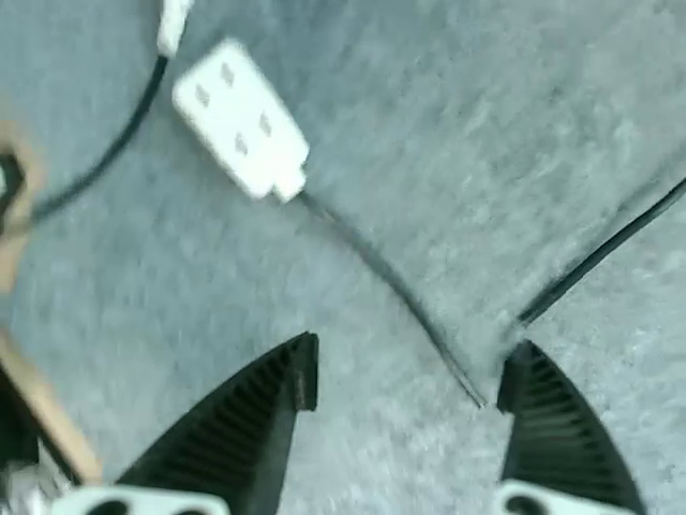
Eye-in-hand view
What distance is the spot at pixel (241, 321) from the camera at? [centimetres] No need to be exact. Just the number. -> 21
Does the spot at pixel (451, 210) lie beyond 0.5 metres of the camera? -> No
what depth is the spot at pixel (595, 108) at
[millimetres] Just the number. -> 209
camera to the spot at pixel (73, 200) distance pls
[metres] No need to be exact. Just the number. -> 0.19
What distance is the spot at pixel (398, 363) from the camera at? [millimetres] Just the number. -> 222
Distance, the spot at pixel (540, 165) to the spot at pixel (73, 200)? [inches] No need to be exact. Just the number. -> 8
